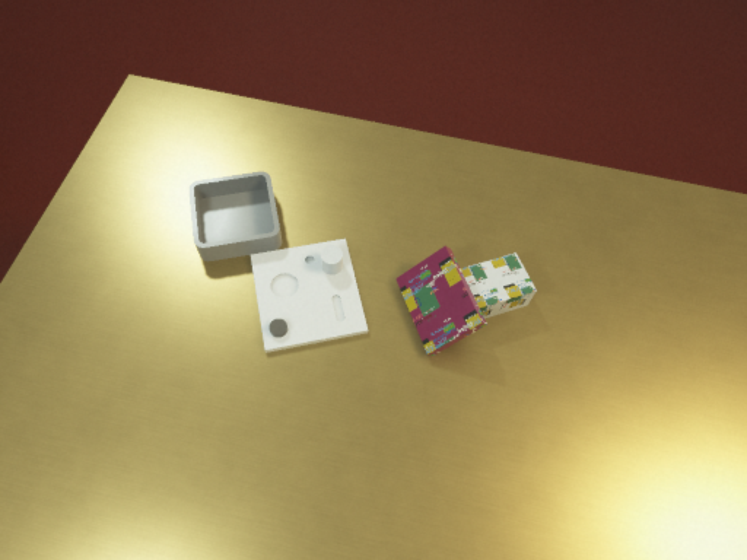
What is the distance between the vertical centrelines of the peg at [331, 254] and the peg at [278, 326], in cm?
About 12.6 centimeters.
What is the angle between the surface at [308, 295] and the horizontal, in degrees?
About 0°.
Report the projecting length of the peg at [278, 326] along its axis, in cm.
About 1.0 centimeters.
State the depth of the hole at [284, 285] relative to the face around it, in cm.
About 0.5 centimeters.
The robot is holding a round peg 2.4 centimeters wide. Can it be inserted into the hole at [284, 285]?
Yes.
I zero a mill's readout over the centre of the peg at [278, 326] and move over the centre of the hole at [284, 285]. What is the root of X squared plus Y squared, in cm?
About 7.0 centimeters.
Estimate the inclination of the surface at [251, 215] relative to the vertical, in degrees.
About 90°.
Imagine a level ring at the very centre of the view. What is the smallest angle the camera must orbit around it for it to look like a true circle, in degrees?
About 29°.
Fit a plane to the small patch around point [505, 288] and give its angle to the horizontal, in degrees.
About 0°.
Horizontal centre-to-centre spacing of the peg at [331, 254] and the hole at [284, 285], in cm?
About 7.6 centimeters.
